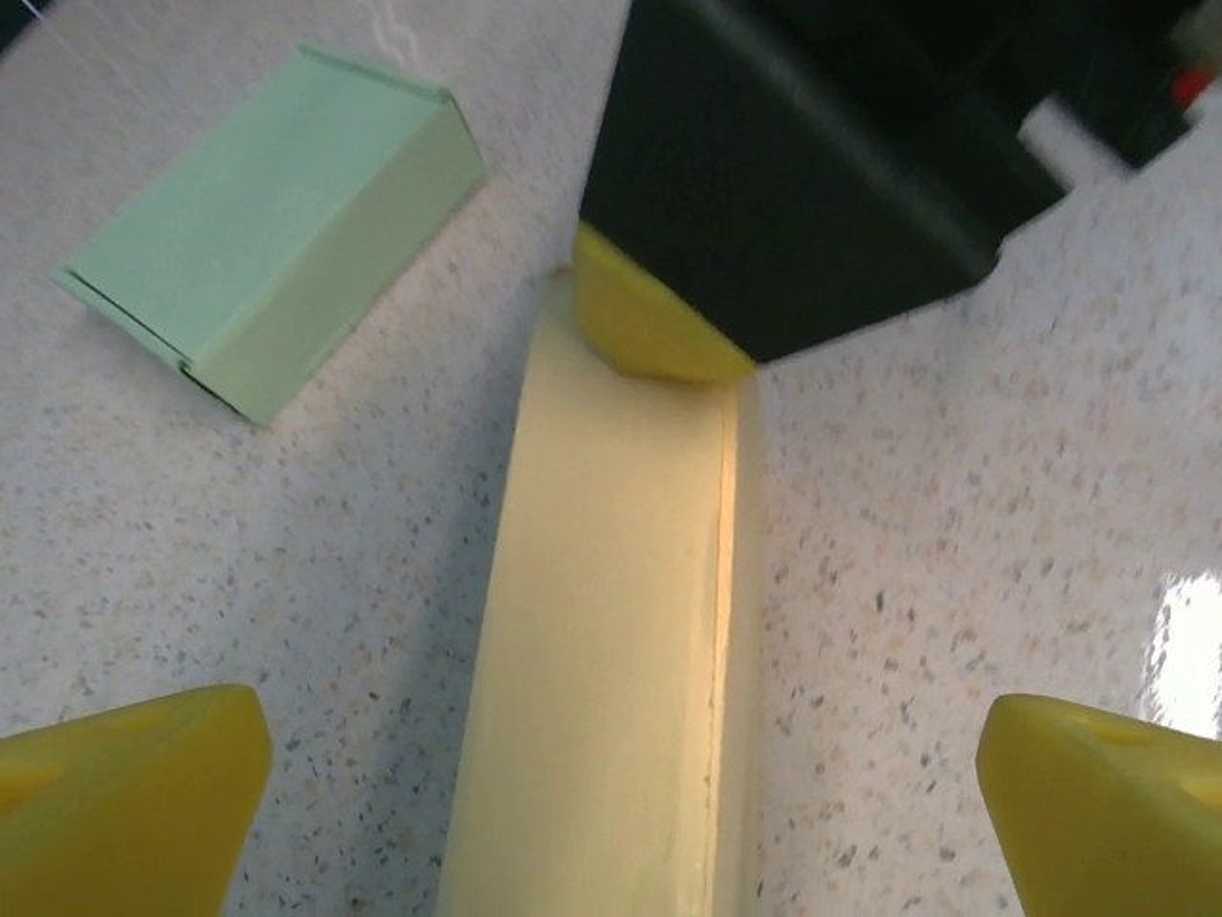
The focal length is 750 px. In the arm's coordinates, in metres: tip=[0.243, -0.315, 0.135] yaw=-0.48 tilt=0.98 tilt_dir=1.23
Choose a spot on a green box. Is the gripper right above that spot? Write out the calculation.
Green box: at (266, 222)
Going straight down, the gripper lands at: (653, 753)
Error right in the image ~ -0.158 m
Error up in the image ~ 0.201 m
Image right, in the arm's axes = (cos(yaw), sin(yaw)) = (cos(-0.48), sin(-0.48)) = (0.887, -0.462)
Image up, in the arm's axes = (-sin(yaw), cos(yaw)) = (0.462, 0.887)
Move = error right * image right + error up * image up = -0.158 * (0.887, -0.462) + 0.201 * (0.462, 0.887) = (-0.047, 0.251) m
Goal = tip + move = (0.243, -0.315) + (-0.047, 0.251) = (0.196, -0.064) m
Distance to move = sqrt((-0.047)**2 + 0.251**2) = 0.255 m
Lined up (within 0.02 m)? 0.255 >= 0.02, so no
